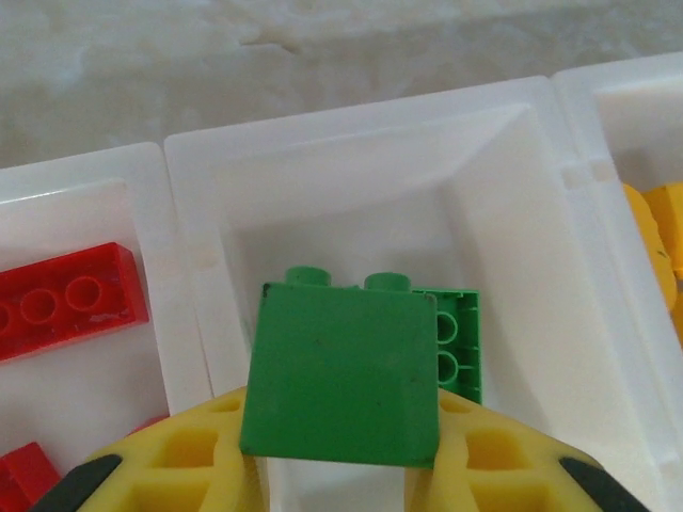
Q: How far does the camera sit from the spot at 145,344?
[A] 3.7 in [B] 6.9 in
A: [B]
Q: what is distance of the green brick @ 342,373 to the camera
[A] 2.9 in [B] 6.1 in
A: [A]
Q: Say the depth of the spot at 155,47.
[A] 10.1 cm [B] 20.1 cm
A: [B]
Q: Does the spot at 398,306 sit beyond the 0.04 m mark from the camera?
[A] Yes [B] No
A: [A]
